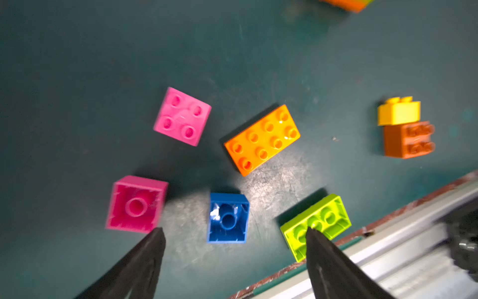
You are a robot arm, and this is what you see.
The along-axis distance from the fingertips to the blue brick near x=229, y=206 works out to 4.1 cm.
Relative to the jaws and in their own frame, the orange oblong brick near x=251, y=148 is 1.3 cm to the right, 2.0 cm up and 6.6 cm forward.
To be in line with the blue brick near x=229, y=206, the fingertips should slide 0.6 cm to the left.
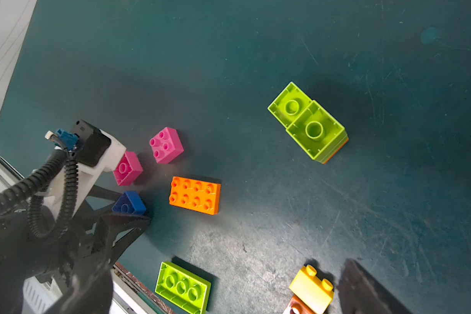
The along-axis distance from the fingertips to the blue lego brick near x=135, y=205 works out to 19.5 cm.
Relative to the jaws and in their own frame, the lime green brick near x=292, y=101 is 6.3 cm to the right, 0.3 cm up and 16.1 cm forward.
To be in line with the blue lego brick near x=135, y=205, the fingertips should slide 11.3 cm to the left.
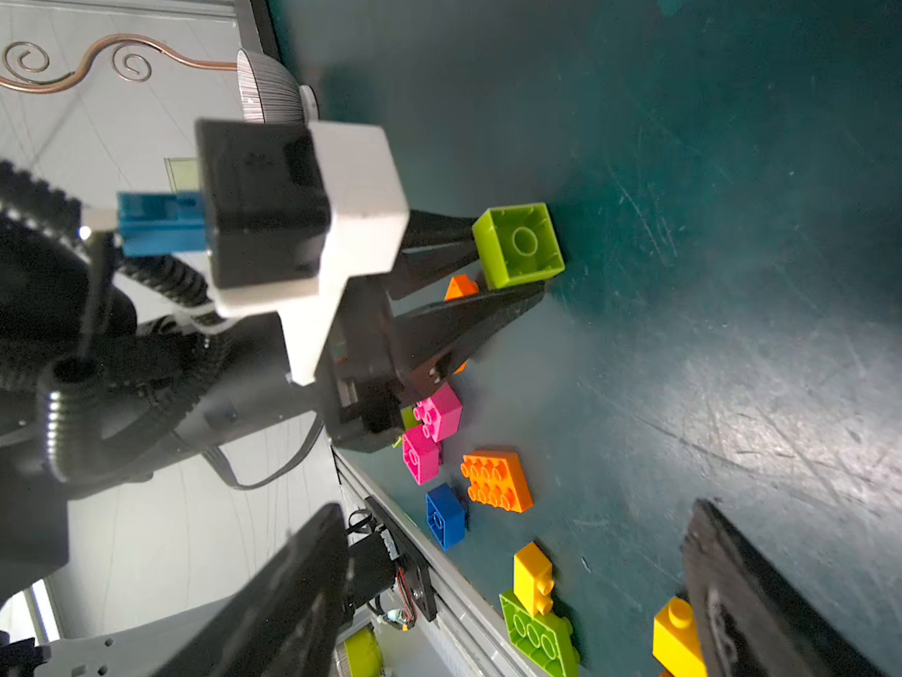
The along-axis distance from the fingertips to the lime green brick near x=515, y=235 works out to 12.3 cm.
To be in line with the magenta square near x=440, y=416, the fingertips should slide 5.2 cm to the left.
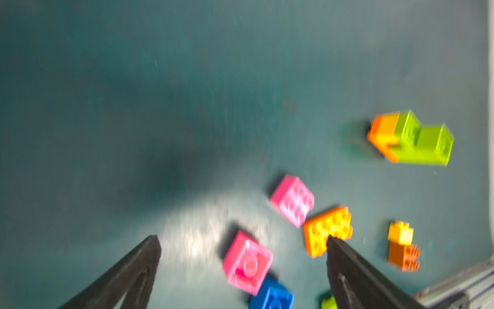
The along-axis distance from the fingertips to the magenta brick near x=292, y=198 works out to 6.6 cm.
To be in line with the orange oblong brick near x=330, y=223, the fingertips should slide 9.7 cm to the right.
